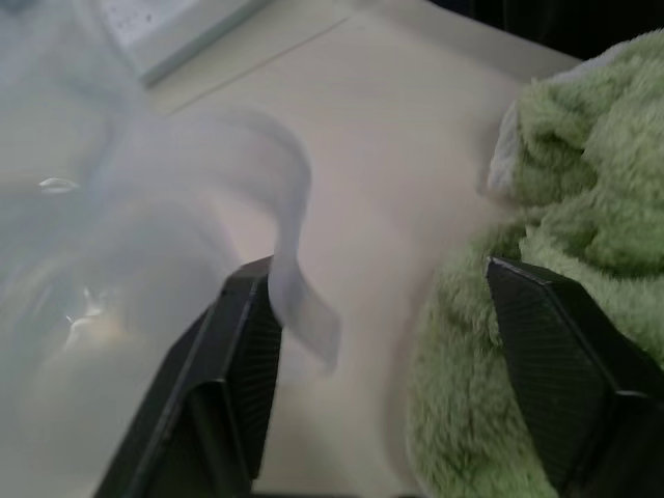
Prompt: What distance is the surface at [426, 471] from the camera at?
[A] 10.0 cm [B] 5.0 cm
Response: [A] 10.0 cm

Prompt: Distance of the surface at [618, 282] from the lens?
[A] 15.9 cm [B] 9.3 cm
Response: [B] 9.3 cm

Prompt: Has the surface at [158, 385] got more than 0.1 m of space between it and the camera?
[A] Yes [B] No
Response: [B] No

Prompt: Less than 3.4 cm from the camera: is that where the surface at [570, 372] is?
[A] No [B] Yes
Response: [A] No

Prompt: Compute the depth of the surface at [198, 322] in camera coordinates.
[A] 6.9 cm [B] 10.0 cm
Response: [A] 6.9 cm

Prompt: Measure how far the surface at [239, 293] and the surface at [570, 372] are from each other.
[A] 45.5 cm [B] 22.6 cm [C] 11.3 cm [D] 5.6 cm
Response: [D] 5.6 cm

